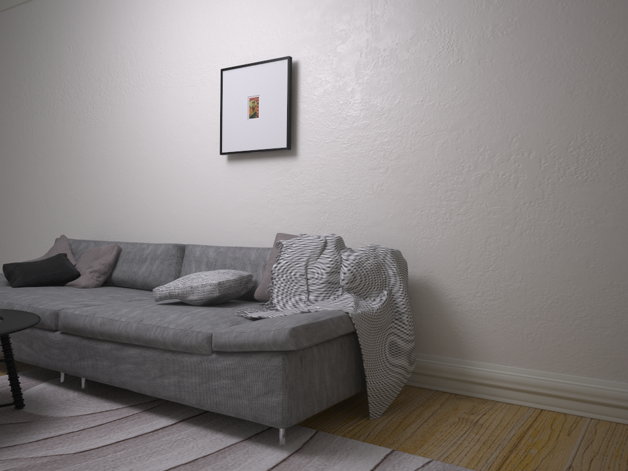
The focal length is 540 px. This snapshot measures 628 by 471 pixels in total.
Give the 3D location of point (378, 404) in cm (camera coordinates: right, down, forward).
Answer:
(20, 77, 248)

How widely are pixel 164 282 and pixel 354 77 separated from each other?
175 cm

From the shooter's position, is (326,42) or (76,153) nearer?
(326,42)

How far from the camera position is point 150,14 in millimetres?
4118

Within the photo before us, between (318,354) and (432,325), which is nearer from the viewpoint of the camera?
(318,354)

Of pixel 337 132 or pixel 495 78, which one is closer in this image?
pixel 495 78

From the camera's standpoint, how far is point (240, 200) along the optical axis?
365cm

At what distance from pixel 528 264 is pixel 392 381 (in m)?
0.88

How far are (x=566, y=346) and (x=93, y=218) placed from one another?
3718 millimetres

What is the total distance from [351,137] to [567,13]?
1.27 metres

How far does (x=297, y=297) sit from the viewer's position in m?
2.69

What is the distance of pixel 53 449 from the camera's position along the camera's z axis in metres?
2.07

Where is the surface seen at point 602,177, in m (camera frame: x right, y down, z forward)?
(1.22, -0.27, 2.49)

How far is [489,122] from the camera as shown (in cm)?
276

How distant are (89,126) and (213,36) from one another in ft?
4.94

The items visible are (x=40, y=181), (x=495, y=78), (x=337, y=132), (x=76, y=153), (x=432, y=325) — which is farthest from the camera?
(x=40, y=181)

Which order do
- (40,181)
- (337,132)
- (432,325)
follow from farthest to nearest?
1. (40,181)
2. (337,132)
3. (432,325)

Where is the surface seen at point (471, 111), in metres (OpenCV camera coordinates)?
(0.70, -0.65, 2.81)

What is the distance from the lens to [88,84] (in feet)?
14.9

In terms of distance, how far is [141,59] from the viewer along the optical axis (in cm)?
417

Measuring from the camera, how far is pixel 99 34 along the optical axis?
4446 mm

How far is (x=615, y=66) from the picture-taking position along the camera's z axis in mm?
2458

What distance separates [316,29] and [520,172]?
1.54 meters
